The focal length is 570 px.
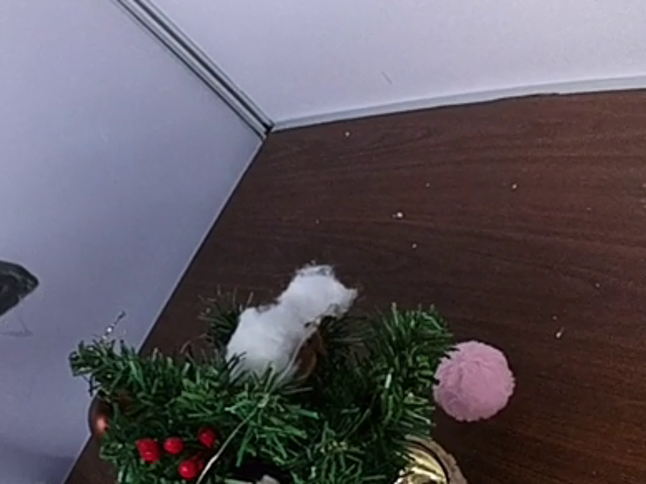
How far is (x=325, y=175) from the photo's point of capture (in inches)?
30.67

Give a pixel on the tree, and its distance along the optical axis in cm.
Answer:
(280, 433), 22.1 cm

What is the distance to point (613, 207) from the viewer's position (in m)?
0.468

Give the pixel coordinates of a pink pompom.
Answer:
(473, 381)

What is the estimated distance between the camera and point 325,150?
32.11 inches

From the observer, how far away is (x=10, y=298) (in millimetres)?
229

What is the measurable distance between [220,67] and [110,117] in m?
0.210

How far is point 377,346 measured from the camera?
27.0 cm

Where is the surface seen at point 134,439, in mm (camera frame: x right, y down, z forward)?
(-86, 92, 240)

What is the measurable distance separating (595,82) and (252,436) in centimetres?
54.7

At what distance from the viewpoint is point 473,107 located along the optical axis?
26.40 inches

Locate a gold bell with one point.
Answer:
(427, 481)

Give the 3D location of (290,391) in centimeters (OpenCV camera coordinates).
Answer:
(-1.3, 6.3, 23.4)

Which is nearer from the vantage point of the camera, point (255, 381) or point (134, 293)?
point (255, 381)

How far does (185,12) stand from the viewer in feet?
2.701

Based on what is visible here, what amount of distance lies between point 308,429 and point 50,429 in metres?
0.689

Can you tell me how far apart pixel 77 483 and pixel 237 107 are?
669 millimetres

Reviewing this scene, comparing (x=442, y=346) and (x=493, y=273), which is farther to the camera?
(x=493, y=273)

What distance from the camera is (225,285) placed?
76.5 cm

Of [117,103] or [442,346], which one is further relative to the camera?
[117,103]
